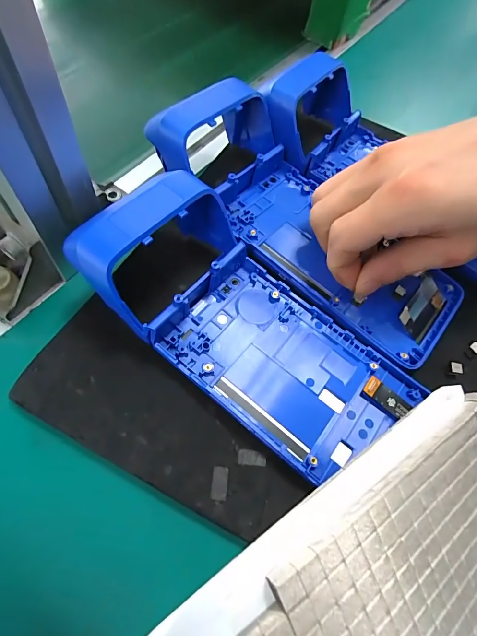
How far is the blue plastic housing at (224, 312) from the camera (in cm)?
17.9
